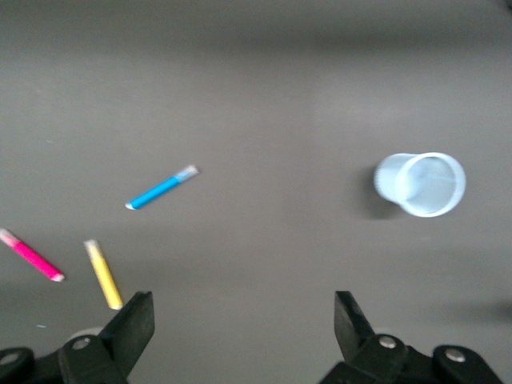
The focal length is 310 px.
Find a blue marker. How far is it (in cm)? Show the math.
Location: (190, 171)
Opposite edges: (128, 208), (196, 168)
Size in pixels = sqrt((196 - 128)^2 + (208 - 168)^2) = 79 px
True size: about 13.4 cm
Depth = focal length * true size / size in pixels = 310 * 13.4 / 79 = 52.6 cm
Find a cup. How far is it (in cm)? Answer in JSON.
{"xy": [426, 183], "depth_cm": 49.5}
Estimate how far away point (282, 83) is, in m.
0.496
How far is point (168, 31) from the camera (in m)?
0.486
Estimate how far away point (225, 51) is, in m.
0.490
